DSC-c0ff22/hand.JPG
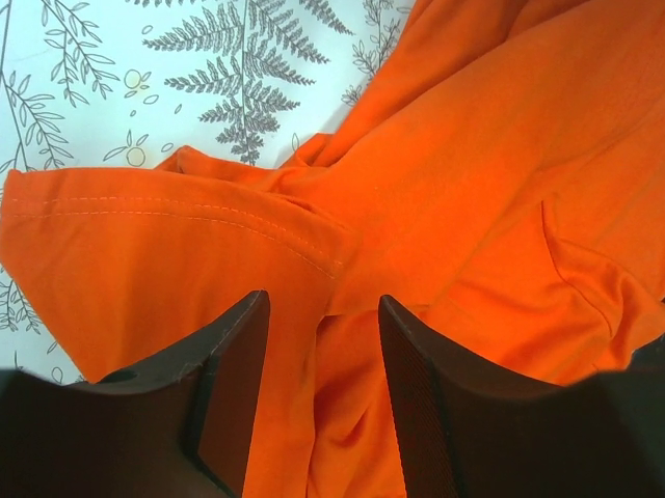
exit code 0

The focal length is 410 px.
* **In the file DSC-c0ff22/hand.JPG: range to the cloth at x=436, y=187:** 18.1 cm.
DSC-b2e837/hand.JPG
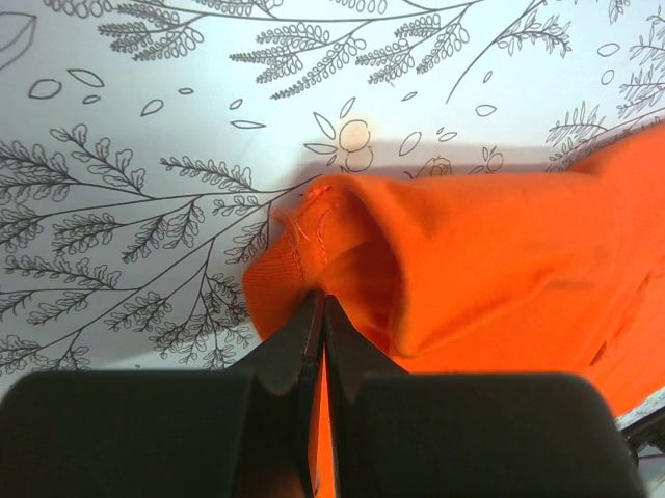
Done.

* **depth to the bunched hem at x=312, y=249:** 12.9 cm.
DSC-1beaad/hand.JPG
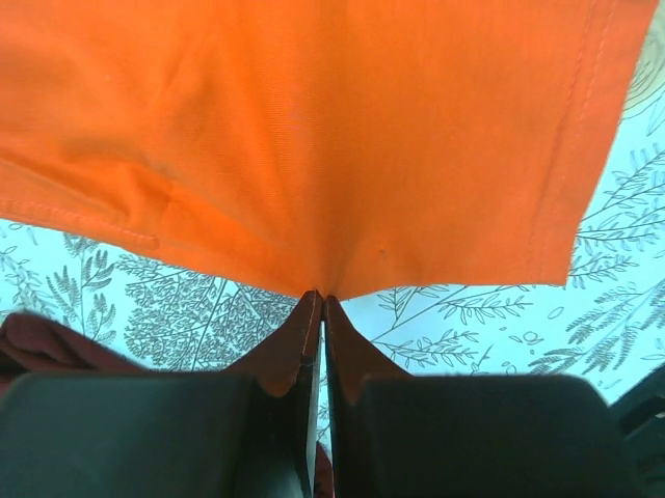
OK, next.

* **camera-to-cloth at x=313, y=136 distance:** 15.2 cm.
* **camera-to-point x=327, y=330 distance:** 10.7 cm.
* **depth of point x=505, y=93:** 14.3 cm.
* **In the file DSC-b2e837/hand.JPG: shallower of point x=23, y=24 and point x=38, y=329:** Point x=23, y=24.
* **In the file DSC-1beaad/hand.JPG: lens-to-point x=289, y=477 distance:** 6.3 cm.
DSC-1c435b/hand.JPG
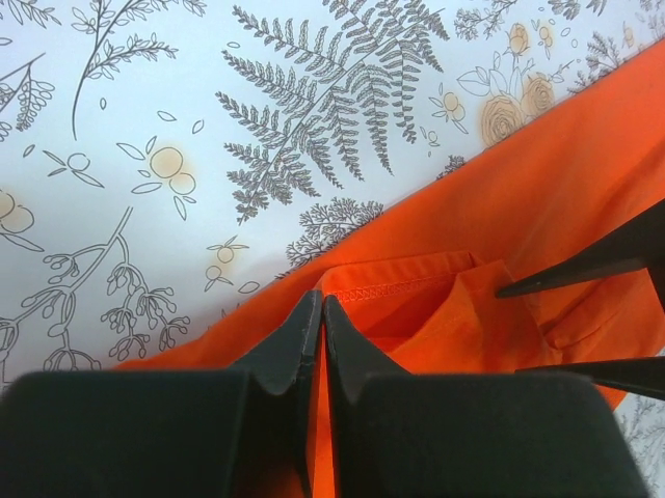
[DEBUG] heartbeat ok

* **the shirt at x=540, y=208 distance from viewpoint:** 25.3 cm.
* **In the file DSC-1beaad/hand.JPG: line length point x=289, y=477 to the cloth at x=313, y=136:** 11.9 cm.
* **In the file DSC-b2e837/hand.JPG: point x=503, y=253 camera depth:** 15.7 cm.
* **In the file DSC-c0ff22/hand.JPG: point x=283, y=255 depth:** 17.5 cm.
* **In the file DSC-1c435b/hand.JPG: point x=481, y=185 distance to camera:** 23.1 cm.
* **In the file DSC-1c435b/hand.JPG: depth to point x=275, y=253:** 18.1 cm.
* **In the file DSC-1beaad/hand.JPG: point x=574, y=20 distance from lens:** 13.1 cm.
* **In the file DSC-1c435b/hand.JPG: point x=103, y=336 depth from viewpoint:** 15.1 cm.
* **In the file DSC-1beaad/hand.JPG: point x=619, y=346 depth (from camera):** 19.1 cm.
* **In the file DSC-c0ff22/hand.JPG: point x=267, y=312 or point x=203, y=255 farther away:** Point x=203, y=255.
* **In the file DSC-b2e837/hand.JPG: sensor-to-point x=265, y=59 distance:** 10.2 cm.
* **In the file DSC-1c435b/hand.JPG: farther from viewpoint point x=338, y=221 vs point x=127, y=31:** Point x=338, y=221.
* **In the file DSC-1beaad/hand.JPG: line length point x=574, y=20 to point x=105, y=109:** 17.0 cm.
